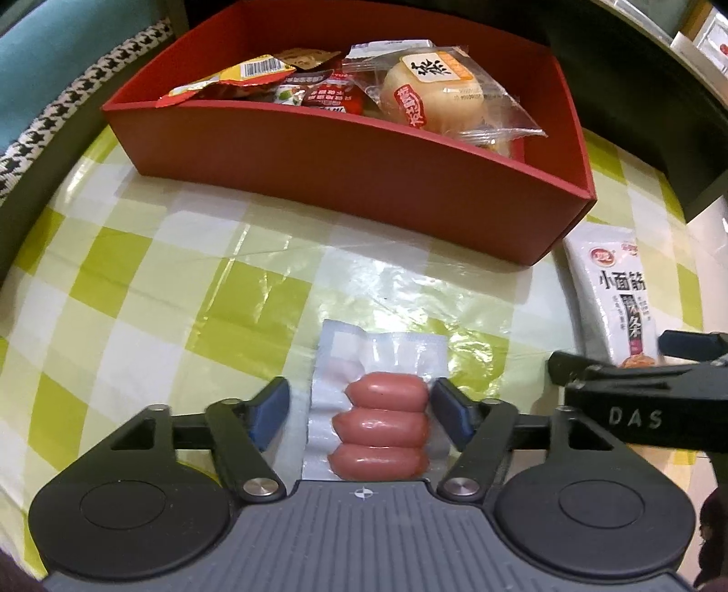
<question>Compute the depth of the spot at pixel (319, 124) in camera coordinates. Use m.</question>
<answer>0.135 m from the camera.</answer>
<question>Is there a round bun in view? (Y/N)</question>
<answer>Y.</answer>
